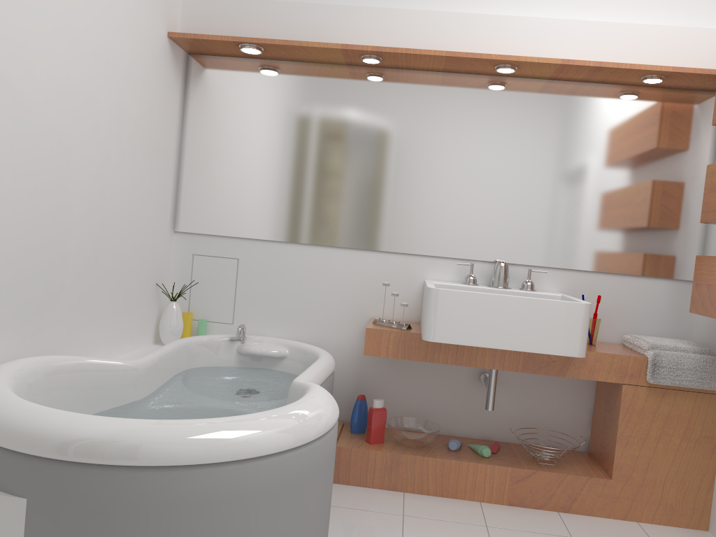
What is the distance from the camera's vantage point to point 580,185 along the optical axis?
2.95 meters

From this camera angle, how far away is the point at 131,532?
4.23 feet

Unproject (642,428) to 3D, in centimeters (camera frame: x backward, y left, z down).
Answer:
(-263, -121, 68)

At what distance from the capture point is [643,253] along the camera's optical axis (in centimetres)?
294

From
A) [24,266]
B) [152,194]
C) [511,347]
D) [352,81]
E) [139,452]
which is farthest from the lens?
[352,81]

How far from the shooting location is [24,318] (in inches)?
77.6

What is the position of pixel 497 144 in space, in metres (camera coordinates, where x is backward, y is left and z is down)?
(-2.98, -0.67, -0.60)

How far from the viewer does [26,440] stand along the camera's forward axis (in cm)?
130

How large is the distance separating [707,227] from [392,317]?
1534mm

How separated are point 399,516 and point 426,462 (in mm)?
301

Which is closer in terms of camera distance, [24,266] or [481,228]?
[24,266]

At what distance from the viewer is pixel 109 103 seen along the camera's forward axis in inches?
93.1

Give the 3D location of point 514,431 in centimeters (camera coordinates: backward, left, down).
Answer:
(-287, -73, 75)

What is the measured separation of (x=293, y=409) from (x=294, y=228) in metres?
1.62

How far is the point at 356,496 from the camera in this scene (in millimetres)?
2644

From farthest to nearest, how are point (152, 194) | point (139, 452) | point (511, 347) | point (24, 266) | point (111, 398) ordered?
point (152, 194) → point (511, 347) → point (111, 398) → point (24, 266) → point (139, 452)

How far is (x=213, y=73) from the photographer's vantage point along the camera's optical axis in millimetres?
3080

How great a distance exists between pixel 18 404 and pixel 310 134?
1.99m

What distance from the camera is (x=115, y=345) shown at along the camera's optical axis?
2615 mm

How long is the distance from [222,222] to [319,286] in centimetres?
58

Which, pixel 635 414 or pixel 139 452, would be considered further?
pixel 635 414

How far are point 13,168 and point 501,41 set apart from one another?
2.08 metres

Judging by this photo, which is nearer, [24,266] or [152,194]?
[24,266]
